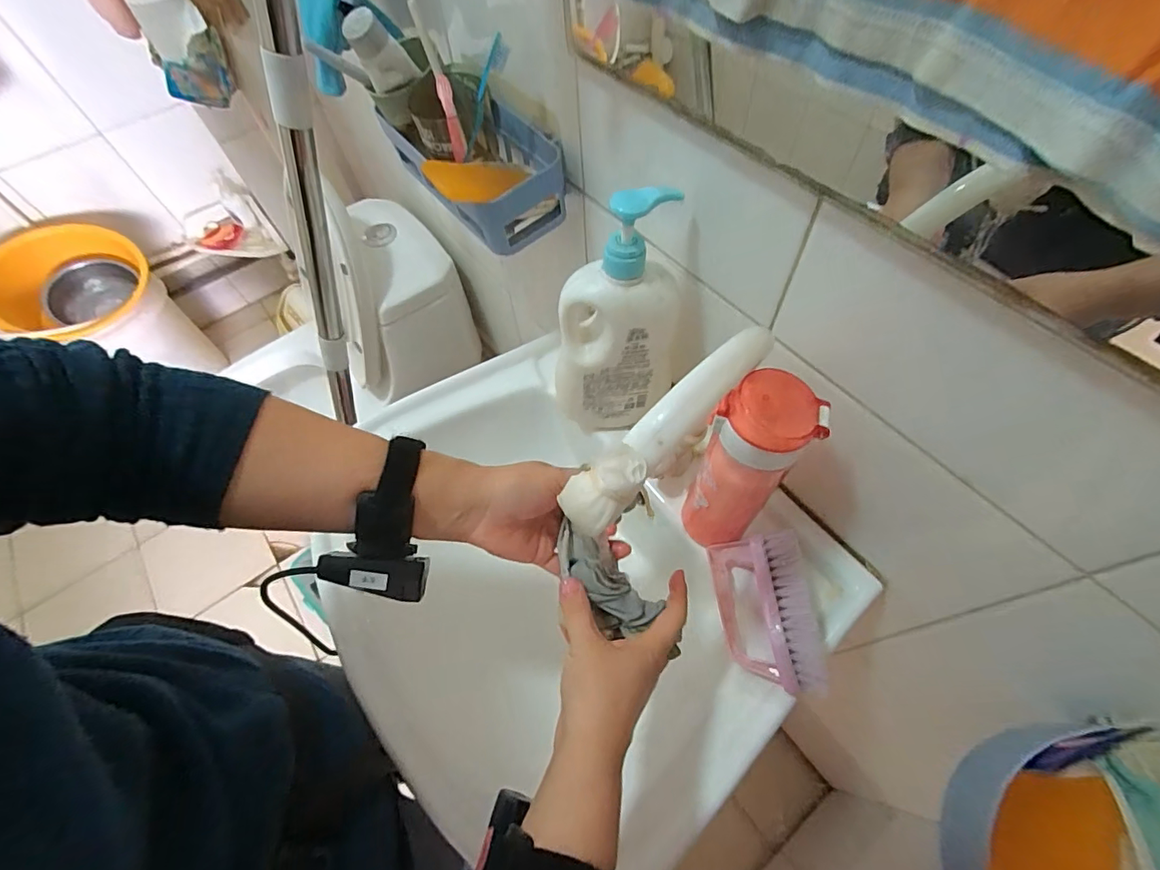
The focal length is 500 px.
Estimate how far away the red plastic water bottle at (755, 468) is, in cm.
40.9
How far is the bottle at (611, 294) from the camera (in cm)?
46.3
